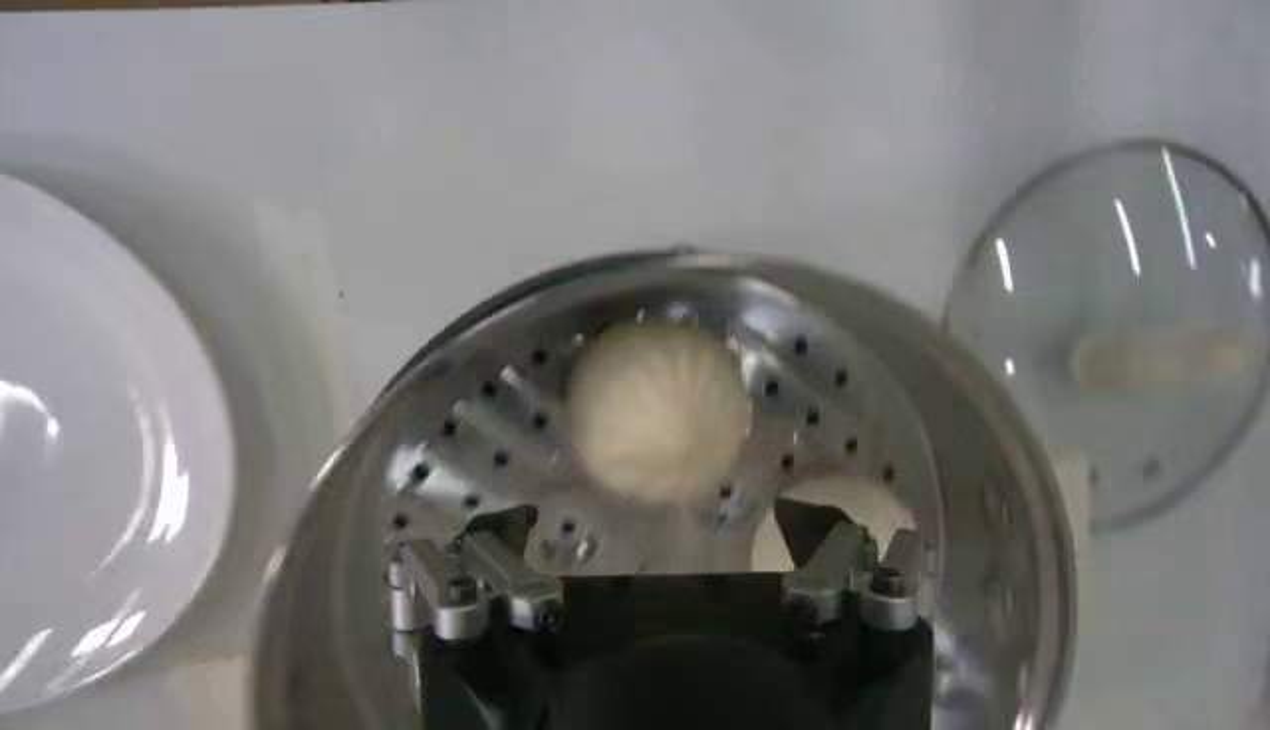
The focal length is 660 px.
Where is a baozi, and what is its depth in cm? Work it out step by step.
Location: (657, 409)
Opposite edges: (654, 505), (664, 321)
Size in pixels = sqrt((664 - 654)**2 + (505 - 321)**2) = 184 px
Physical size ~ 7.3 cm
Depth = focal length * physical size / size in pixels = 660 * 7.3 / 184 = 26.2 cm
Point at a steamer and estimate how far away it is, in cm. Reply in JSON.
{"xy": [955, 429], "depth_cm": 27.5}
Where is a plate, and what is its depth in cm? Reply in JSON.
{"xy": [98, 496], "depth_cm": 37.3}
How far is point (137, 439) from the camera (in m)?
0.371
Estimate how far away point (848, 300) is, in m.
0.216
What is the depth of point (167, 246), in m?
0.368
